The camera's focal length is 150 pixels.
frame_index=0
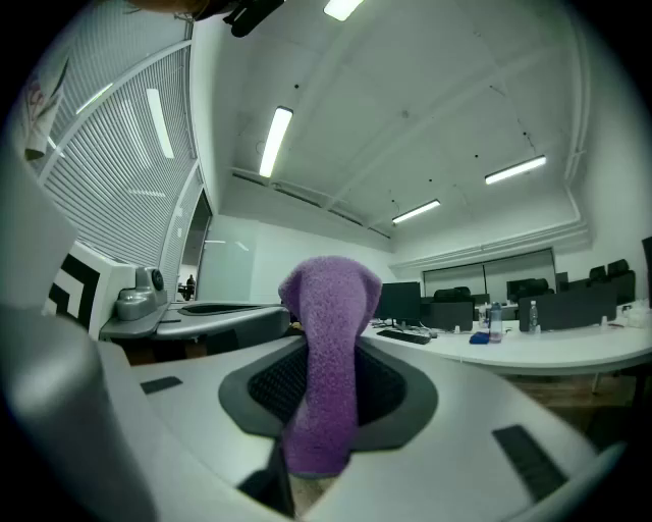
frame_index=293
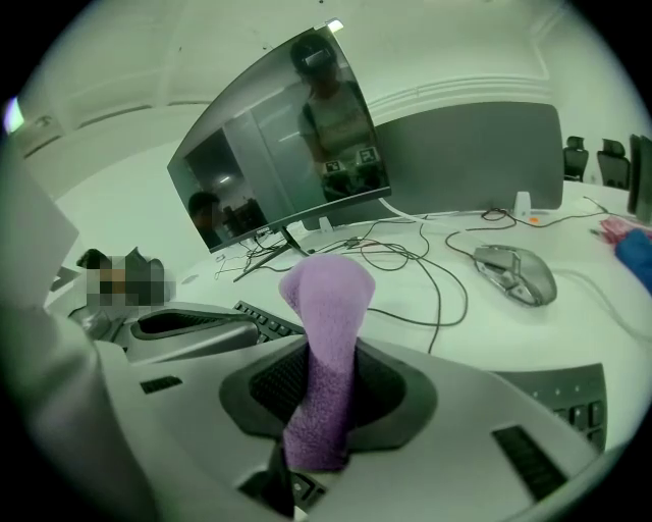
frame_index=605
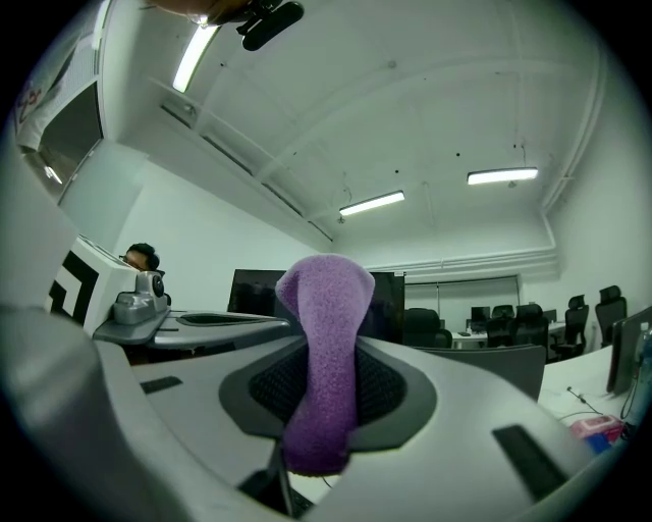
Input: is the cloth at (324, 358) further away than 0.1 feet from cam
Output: yes
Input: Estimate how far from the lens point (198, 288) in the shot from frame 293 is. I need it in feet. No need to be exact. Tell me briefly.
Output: The depth is 2 feet.
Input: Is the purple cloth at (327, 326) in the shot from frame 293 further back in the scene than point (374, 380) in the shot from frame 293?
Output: yes
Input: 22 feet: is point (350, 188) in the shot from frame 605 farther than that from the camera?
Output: no
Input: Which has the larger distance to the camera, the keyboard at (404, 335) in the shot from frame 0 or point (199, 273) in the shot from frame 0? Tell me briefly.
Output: Point (199, 273) in the shot from frame 0, I'd say.
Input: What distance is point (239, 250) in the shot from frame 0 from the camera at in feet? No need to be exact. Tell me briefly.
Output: I'd estimate 9 feet.
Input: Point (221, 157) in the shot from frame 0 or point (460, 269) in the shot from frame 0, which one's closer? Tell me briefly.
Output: Point (221, 157) in the shot from frame 0 is closer to the camera.
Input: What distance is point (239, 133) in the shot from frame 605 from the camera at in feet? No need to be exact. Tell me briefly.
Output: Looks like 5 feet.
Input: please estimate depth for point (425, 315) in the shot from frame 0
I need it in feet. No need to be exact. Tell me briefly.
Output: Looks like 4 feet.
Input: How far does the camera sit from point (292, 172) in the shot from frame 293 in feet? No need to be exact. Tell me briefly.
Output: Maybe 1 foot.
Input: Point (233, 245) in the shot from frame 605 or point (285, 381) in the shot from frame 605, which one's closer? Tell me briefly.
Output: Point (285, 381) in the shot from frame 605 is closest.
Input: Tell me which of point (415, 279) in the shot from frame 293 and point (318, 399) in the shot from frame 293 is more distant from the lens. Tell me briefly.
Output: Probably point (415, 279) in the shot from frame 293.
